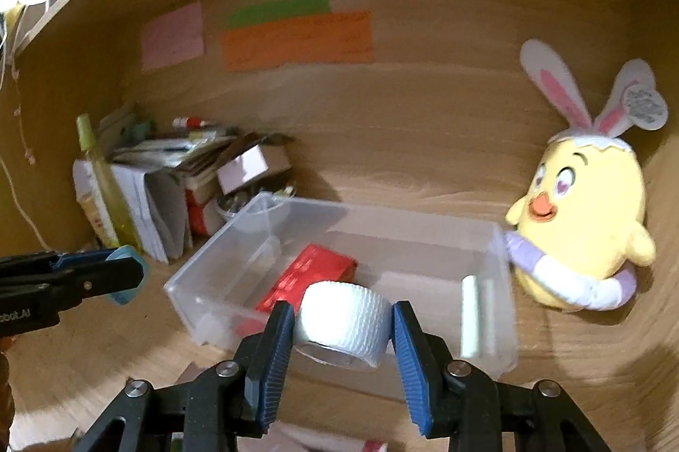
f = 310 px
<question>Find the true width of the white gauze roll near (x=344, y=323). Answer in centimetres. Round it.</question>
<answer>That'd be about 3 cm.</answer>
<question>How much is the distance from the yellow bunny-eared plush near (x=583, y=208) to the white gauze roll near (x=344, y=323) in centimetres? Round it.</question>
<answer>23 cm or so.</answer>
<question>Report the depth value at the yellow bunny-eared plush near (x=583, y=208). Answer in centimetres. Round it.</question>
<answer>It's about 20 cm away.</answer>
